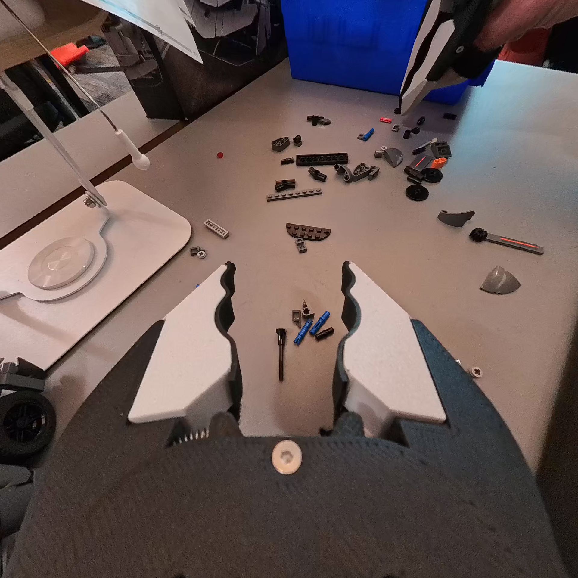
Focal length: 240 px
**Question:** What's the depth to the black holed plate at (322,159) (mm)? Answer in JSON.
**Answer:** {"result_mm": 301}

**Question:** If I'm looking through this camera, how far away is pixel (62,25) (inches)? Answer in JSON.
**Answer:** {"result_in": 5.5}

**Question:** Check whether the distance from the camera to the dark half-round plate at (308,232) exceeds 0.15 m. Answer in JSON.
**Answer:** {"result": true}

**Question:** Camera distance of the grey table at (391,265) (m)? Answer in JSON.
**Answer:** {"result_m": 0.230}

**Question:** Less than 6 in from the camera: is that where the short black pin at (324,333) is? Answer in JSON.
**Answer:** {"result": false}

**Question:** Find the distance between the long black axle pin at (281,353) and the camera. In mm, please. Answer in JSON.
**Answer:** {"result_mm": 193}

